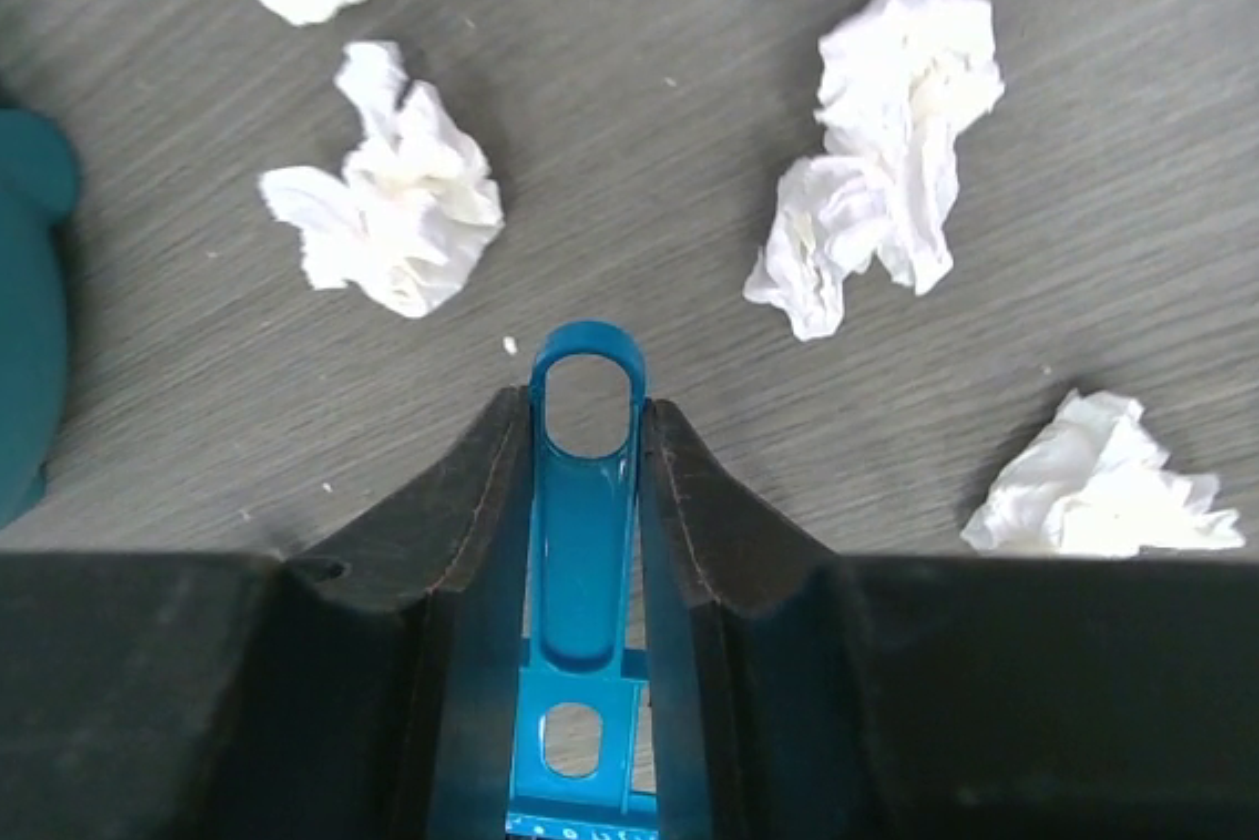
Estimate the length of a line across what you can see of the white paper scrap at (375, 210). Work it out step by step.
Real span ≈ 5.3 cm
Opposite edges: (324, 288), (442, 109)
Span in pixels = √((442 − 324)² + (288 − 109)²) = 214 px
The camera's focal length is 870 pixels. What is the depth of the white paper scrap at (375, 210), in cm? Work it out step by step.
Distance = focal length × real span / span in pixels = 870 × 5.3 / 214 = 21.5 cm
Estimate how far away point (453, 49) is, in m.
0.22
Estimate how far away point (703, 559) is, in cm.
8.1
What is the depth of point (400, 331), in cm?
24.5
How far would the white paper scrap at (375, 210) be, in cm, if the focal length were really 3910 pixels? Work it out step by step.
Distance = focal length × real span / span in pixels = 3910 × 5.3 / 214 = 96.8 cm
